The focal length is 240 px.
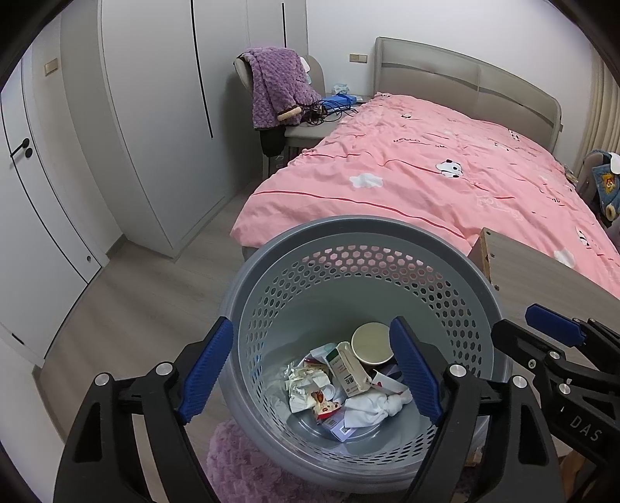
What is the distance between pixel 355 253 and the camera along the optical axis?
29.1 cm

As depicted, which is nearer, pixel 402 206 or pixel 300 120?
pixel 402 206

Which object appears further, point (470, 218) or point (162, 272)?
point (162, 272)

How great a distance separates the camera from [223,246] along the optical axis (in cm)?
119.1

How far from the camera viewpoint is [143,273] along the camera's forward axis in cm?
107.8

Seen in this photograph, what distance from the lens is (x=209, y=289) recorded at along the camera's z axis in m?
1.011

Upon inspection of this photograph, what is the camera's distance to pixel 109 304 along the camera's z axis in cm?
94.2

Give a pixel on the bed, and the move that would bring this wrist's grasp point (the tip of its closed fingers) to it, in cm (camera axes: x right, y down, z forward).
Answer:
(426, 166), offset (32.3, -30.7, 44.3)

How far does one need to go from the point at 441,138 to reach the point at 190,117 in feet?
3.839

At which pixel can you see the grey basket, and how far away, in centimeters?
(445, 248), 23.3 centimeters

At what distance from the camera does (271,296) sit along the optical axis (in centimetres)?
25.3

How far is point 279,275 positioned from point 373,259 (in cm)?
12.0

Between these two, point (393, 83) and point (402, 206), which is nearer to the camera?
point (402, 206)

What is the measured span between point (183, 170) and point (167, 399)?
124.0 cm

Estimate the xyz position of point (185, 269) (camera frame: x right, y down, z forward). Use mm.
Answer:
(-637, 25, 1094)

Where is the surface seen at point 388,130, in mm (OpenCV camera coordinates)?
(316, -546, 825)

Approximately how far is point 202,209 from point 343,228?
121.6cm

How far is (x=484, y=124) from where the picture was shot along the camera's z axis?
4.180ft

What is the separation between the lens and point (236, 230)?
573mm
